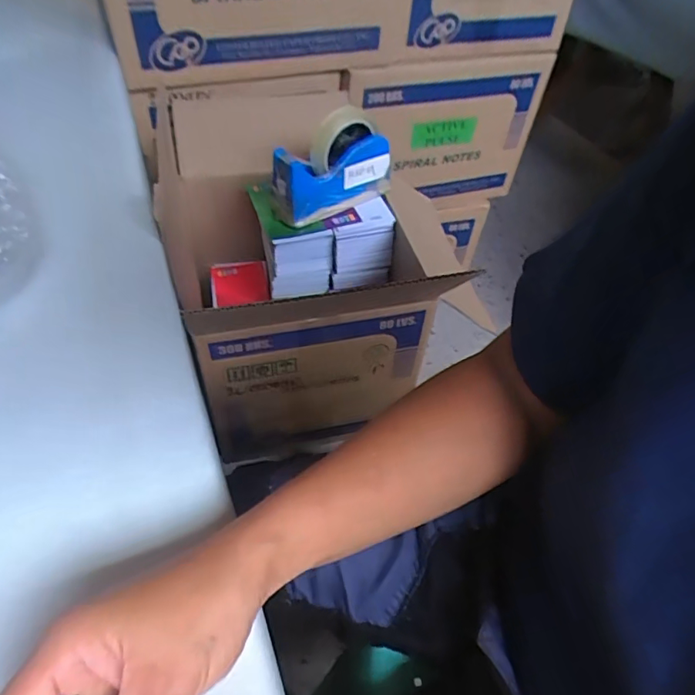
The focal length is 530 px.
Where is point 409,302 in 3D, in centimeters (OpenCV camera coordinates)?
(7.1, -5.1, 60.2)

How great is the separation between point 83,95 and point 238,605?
81.4 cm

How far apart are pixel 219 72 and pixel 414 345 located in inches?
18.81

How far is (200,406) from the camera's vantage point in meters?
0.356

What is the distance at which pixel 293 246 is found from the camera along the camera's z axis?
694 millimetres

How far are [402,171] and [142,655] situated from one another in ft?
3.064

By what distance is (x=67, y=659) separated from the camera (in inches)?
7.83

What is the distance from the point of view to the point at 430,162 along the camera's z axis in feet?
3.348

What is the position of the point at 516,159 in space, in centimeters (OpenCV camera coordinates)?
(35.2, -39.2, 110.0)

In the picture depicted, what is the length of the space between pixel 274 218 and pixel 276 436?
0.988 ft

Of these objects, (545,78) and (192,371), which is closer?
(192,371)

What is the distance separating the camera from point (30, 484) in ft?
1.006

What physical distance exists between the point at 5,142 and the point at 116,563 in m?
0.884

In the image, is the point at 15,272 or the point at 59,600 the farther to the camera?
the point at 15,272

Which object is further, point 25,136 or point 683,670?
point 25,136

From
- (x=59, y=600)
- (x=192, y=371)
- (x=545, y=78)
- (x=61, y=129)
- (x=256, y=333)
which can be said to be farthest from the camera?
(x=545, y=78)

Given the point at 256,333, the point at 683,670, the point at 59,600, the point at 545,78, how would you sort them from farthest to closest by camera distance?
the point at 545,78 > the point at 256,333 > the point at 59,600 > the point at 683,670

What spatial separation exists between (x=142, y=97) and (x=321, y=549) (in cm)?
73.3

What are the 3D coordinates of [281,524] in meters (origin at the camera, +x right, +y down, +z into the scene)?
(-0.032, 0.086, 0.256)

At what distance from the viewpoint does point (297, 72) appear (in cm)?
81.2

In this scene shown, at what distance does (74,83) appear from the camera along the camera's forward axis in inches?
30.14

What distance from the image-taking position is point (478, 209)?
115.3cm

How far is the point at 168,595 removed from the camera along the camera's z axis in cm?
22.1
